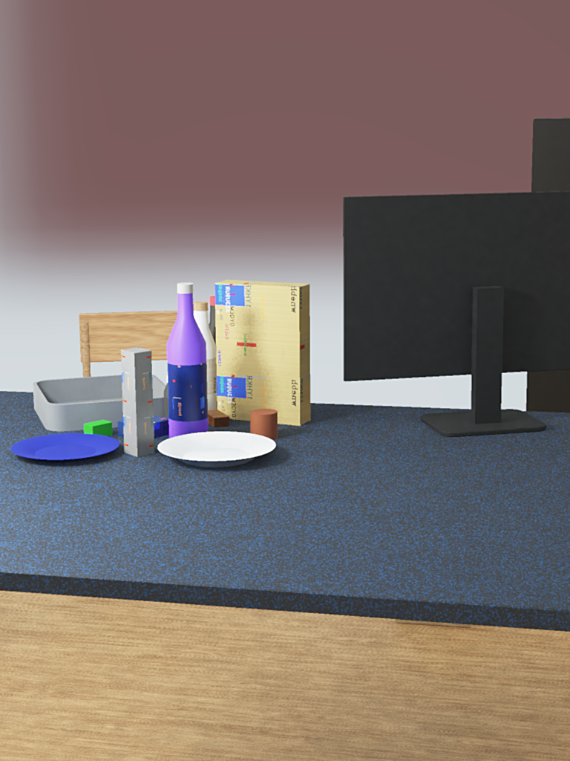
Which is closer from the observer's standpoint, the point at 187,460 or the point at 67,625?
the point at 187,460

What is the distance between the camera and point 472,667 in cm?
394.7

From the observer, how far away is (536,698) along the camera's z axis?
374.3 cm

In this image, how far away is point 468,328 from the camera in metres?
2.730

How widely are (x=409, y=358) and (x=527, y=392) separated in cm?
288.5

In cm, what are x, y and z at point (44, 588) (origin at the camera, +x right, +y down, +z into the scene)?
(-33.5, 28.9, 193.3)

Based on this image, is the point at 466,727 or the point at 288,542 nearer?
the point at 288,542

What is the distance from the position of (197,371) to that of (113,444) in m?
0.212

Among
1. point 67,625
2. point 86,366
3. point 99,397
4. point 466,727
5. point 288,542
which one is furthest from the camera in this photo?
point 86,366

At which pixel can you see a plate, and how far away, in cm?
[64, 447], 262.0 cm

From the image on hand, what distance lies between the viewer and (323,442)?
265.1cm

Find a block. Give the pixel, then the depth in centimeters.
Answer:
[217,418], 277.9 centimeters

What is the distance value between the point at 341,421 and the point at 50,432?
586 mm

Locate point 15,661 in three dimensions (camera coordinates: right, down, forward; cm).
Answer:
(-78.1, 81.6, 402.2)

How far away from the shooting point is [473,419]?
2752mm

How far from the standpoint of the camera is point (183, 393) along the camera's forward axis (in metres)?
2.648

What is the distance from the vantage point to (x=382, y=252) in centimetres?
266.2

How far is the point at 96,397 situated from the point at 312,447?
2.082 feet

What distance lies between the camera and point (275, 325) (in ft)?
9.078
